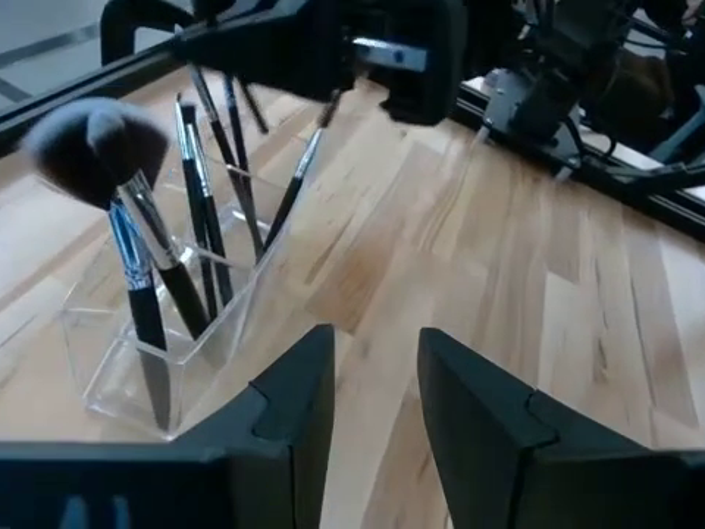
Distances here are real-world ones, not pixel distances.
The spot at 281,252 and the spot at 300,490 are 294 mm apart.
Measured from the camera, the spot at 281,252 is 349 mm away.
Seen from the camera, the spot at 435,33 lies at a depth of 224 mm.
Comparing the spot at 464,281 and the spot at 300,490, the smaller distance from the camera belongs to the spot at 300,490.
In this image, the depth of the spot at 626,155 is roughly 634 mm.
